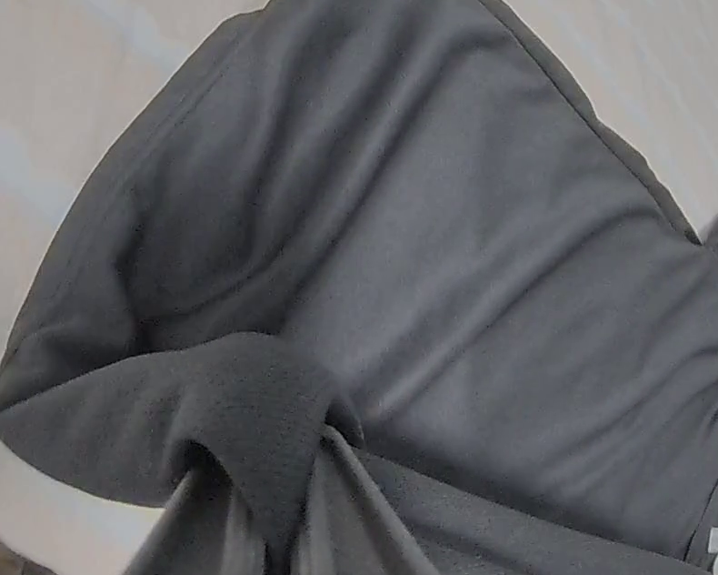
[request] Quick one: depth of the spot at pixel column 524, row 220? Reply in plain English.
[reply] The spot at pixel column 524, row 220 appears at a camera distance of 24.6 centimeters.
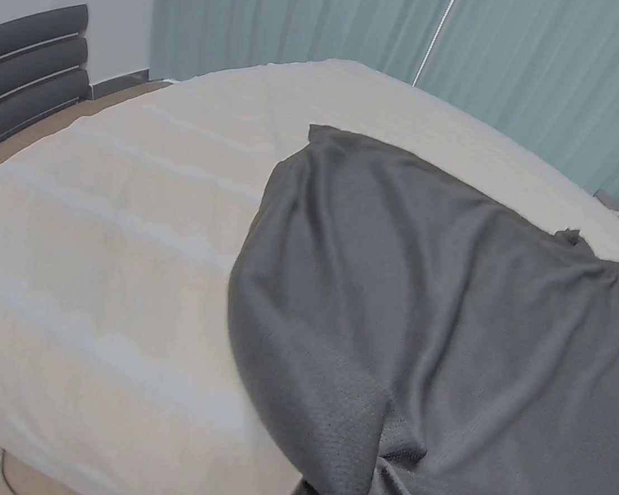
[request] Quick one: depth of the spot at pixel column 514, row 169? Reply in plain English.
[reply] The spot at pixel column 514, row 169 appears at a camera distance of 61.8 centimeters.
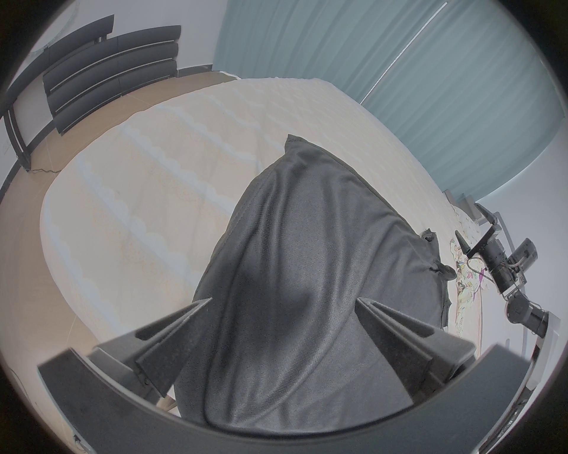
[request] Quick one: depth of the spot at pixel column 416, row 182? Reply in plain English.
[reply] The spot at pixel column 416, row 182 appears at a camera distance of 54.0 centimeters.
